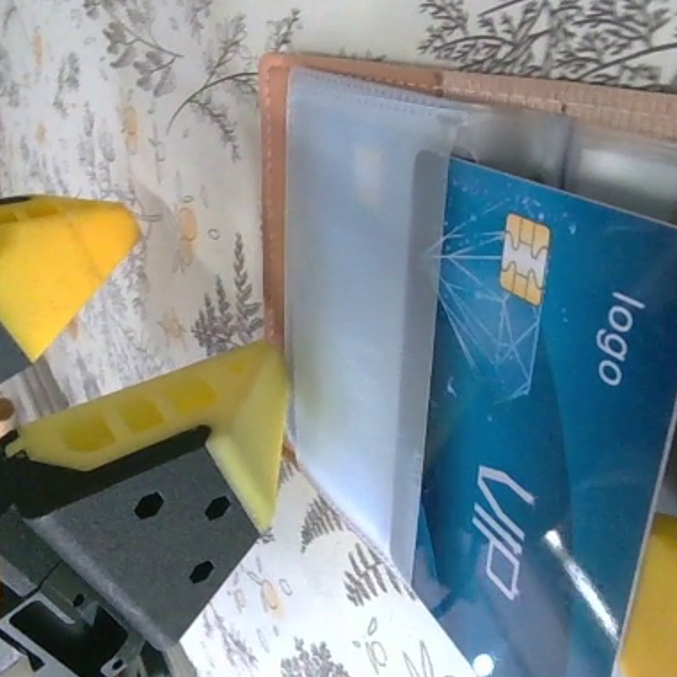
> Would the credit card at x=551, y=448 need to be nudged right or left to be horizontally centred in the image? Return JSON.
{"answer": "left"}
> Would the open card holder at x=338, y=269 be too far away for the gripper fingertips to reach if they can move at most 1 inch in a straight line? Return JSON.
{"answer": true}
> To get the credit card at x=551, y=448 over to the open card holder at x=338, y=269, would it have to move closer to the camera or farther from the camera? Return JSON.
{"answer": "farther"}
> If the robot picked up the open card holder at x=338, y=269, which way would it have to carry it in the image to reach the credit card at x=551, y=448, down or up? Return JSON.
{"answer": "down"}
